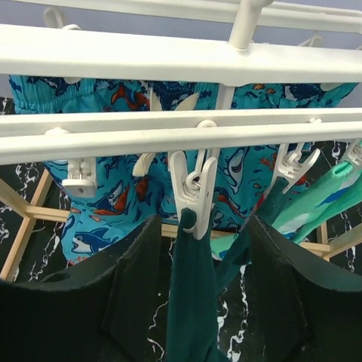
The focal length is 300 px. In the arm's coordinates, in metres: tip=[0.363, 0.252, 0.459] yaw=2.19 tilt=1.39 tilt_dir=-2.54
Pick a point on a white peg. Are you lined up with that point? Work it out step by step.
White peg: at (198, 191)
Spot straight below the gripper: (192, 315)
Gap right in the image ≈ -0.002 m
Gap up in the image ≈ 0.033 m
Image right, in the arm's axes = (cos(yaw), sin(yaw)) = (cos(2.19), sin(2.19)) = (-0.580, 0.814)
Image up, in the arm's axes = (-sin(yaw), cos(yaw)) = (-0.814, -0.580)
Move = gap right × image right + gap up × image up = -0.002 × (-0.580, 0.814) + 0.033 × (-0.814, -0.580) = (-0.026, -0.021) m
New position = tip + move = (0.363, 0.252) + (-0.026, -0.021) = (0.337, 0.231) m
Length of the move = √((-0.026)² + (-0.021)²) = 0.033 m
Lined up (within 0.02 m)? 0.033 ≥ 0.02, so no
